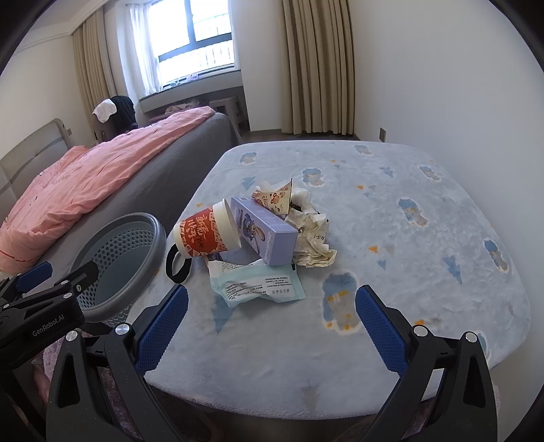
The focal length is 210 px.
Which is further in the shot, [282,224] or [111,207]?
[111,207]

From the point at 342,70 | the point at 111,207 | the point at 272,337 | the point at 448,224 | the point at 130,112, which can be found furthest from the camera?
the point at 130,112

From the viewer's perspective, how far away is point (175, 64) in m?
2.00

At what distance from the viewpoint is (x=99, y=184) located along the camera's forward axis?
0.47m

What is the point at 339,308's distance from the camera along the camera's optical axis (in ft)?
0.75

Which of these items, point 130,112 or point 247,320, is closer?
point 247,320

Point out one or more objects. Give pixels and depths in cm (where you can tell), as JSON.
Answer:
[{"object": "purple carton", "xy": [262, 231], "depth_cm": 24.9}, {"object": "snack wrapper", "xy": [274, 197], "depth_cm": 28.7}, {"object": "grey perforated bin", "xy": [119, 262], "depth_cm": 42.7}, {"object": "blue-covered table", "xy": [408, 272], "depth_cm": 24.6}, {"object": "pale green wipes packet", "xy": [262, 284], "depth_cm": 22.7}, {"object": "black band", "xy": [177, 264]}]

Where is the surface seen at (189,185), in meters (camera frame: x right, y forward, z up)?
(-0.334, 0.784, 0.171)

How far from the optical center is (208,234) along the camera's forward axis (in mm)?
253

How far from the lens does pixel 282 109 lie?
1783 millimetres

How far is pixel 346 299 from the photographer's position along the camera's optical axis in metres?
0.24

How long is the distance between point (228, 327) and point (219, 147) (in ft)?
3.33

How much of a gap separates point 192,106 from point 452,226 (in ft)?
8.22

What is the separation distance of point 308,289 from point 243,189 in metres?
0.27

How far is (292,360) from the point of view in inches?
7.44

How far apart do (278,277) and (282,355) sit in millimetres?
93

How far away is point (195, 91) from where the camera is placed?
6.184 feet

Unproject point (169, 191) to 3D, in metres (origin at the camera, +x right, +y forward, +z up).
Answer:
(-0.361, 0.662, 0.127)
